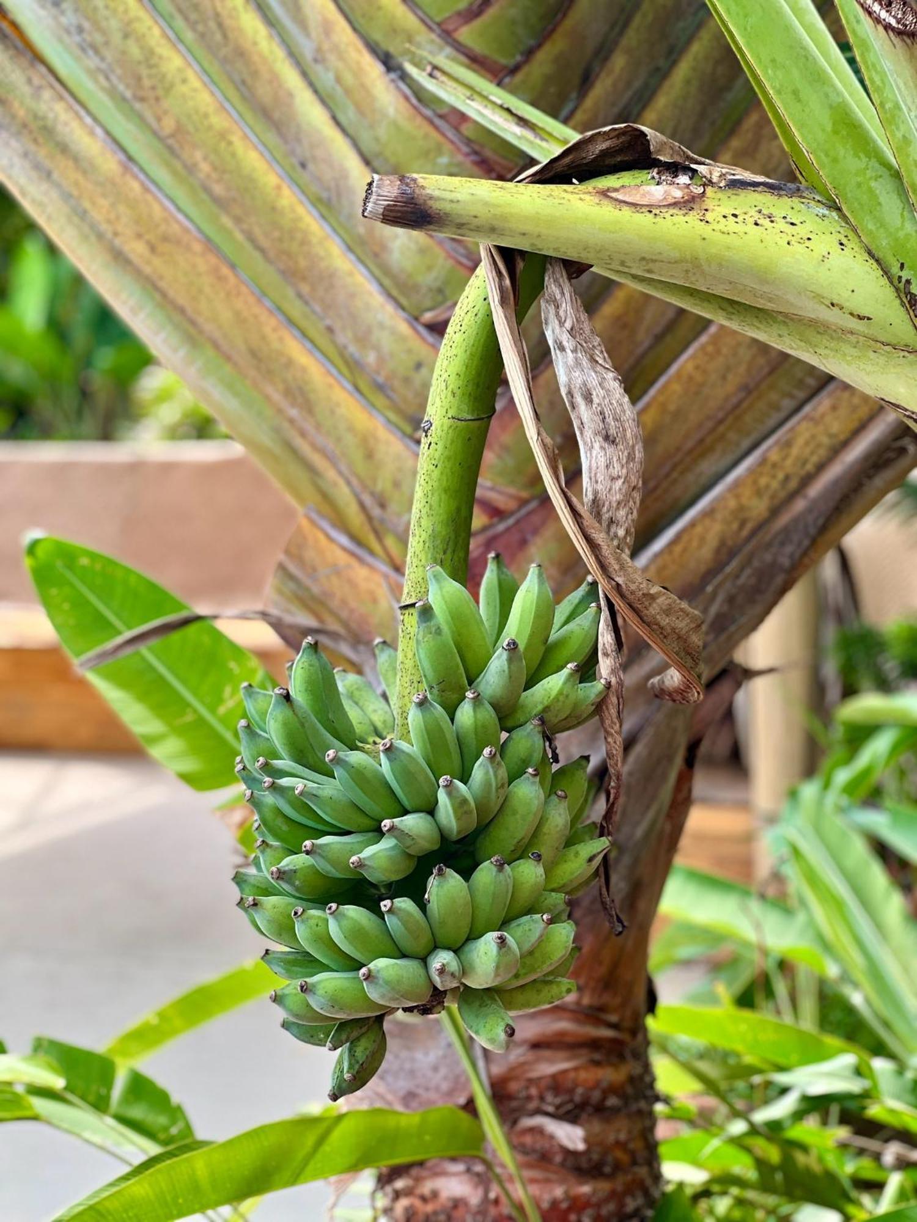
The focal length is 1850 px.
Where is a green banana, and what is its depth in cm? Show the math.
Location: (438, 658)
Edges: (420, 599), (453, 712)
Size in the image = √((453 − 420)² + (712 − 599)²) = 118 px
Actual size ≈ 9.8 cm
Distance = focal length × actual size ÷ size in the image = 1850 × 9.8 ÷ 118 = 153.6 cm
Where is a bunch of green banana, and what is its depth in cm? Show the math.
Location: (424, 821)
Edges: (332, 1096), (534, 564)
Size in the image = √((534 − 332)² + (1096 − 564)²) = 569 px
Actual size ≈ 47.5 cm
Distance = focal length × actual size ÷ size in the image = 1850 × 47.5 ÷ 569 = 154.4 cm
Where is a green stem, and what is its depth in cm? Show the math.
Location: (451, 456)
Edges: (396, 731), (532, 258)
Size in the image = √((532 − 396)² + (731 − 258)²) = 492 px
Actual size ≈ 41.6 cm
Distance = focal length × actual size ÷ size in the image = 1850 × 41.6 ÷ 492 = 156.4 cm
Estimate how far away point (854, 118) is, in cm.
151.2
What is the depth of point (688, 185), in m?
1.495
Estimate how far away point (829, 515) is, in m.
2.265
